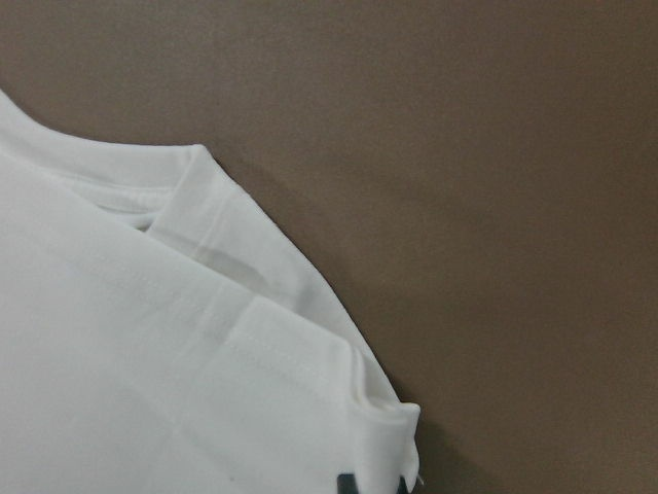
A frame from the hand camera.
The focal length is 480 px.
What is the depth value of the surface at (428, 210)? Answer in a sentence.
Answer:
The camera is separated from the surface at (428, 210) by 0.177 m.
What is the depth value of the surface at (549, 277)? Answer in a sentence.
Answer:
The camera is separated from the surface at (549, 277) by 0.169 m.
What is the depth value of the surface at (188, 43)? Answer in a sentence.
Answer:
The camera is separated from the surface at (188, 43) by 0.197 m.
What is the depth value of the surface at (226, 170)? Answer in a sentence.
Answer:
The camera is separated from the surface at (226, 170) by 0.192 m.
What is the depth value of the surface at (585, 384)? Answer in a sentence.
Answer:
The camera is separated from the surface at (585, 384) by 0.165 m.
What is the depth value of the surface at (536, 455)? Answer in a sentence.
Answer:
The camera is separated from the surface at (536, 455) by 0.167 m.
